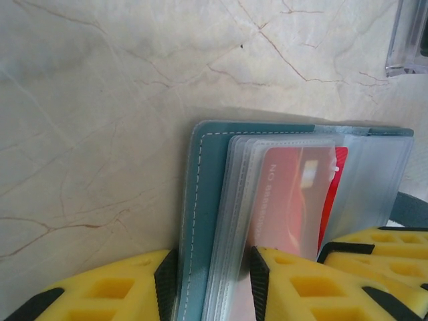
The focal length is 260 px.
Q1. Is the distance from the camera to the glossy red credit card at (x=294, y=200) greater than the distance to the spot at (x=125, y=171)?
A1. yes

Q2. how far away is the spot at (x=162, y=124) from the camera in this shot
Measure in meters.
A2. 0.073 meters

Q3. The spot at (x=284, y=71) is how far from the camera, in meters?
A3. 0.093 meters

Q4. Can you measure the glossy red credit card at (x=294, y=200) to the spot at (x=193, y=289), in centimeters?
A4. 4.9 centimeters

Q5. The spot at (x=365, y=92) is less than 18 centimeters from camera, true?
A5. yes

